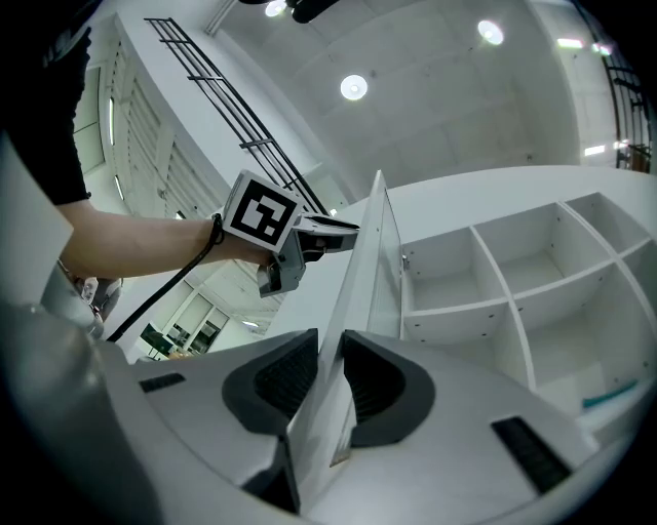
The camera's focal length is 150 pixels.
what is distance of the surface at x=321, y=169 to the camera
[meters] 3.573 m
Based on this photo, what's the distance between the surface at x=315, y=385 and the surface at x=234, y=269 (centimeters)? 327.1 cm
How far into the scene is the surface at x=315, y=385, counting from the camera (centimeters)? 9.4 cm
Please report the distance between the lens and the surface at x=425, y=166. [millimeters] 3399 mm
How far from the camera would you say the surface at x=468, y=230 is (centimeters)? 45.2 cm
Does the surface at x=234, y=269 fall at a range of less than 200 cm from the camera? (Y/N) N
